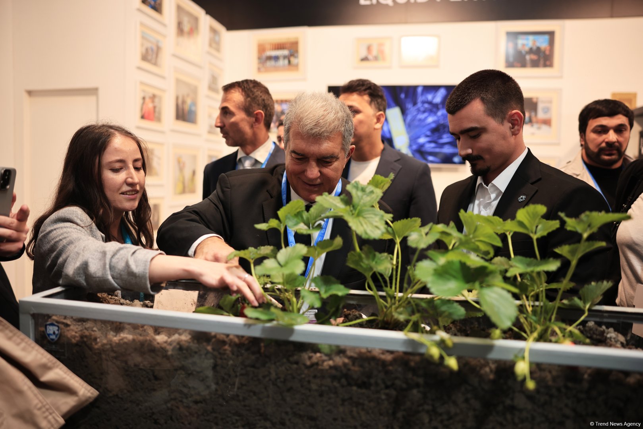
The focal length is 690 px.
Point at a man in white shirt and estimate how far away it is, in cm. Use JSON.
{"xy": [275, 191], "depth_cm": 173.6}
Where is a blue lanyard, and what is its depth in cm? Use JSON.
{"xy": [323, 228], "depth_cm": 162.9}
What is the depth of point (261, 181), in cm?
177.1
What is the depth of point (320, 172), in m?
1.60
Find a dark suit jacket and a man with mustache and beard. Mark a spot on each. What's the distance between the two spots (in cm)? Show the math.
Dark suit jacket: pixel (242, 217), depth ≈ 170.6 cm
Man with mustache and beard: pixel (513, 174), depth ≈ 181.5 cm
Difference across the image ≈ 71.5 cm
Depth difference = 181.5 - 170.6 = 10.9 cm
Total distance = √(difference across the image² + depth difference²) = √(71.5² + 10.9²) = 72.3 cm
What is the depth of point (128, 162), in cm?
170.0
